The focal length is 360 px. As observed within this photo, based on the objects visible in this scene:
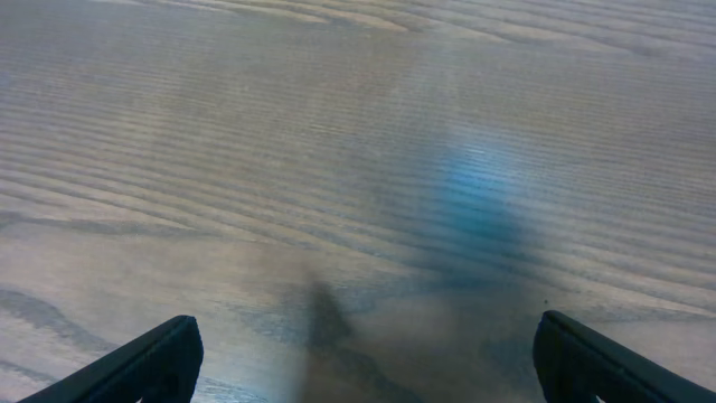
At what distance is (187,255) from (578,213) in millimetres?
213

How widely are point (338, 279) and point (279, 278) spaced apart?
1.19 inches

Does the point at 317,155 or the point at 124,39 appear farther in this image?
the point at 124,39

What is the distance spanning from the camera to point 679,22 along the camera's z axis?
0.27 metres

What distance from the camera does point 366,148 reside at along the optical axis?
0.22 metres

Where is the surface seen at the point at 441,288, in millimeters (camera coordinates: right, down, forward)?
(40, 42, 181)

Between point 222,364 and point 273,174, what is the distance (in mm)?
104

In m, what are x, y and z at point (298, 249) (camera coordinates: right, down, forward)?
(-0.033, 0.024, 0.192)

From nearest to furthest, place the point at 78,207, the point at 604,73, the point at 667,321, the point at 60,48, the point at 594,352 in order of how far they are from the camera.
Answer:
the point at 594,352 → the point at 667,321 → the point at 78,207 → the point at 604,73 → the point at 60,48

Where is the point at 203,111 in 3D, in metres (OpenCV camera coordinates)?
(-0.104, -0.060, 0.239)

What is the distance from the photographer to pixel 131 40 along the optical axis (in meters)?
0.27

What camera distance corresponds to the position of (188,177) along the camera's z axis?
215 millimetres

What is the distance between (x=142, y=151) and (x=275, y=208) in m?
0.10

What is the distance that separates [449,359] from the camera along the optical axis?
0.542 ft

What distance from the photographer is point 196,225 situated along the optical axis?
200 mm

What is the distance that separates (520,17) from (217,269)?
0.28m

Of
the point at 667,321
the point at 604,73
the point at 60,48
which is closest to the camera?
the point at 667,321

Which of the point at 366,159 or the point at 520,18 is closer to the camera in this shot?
the point at 366,159

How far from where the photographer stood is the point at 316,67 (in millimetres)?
255

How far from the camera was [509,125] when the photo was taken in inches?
8.93

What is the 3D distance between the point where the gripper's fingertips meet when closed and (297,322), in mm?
88

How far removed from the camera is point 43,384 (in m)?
0.17

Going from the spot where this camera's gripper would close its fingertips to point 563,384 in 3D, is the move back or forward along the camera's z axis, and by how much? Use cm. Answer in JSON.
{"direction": "back", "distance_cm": 1.7}

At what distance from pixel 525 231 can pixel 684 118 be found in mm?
139

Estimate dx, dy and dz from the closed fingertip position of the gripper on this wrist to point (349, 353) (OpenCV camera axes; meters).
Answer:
(-0.005, 0.036, 0.073)

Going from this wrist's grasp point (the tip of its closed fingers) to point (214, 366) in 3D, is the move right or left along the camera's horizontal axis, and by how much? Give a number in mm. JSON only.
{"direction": "left", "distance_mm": 67}
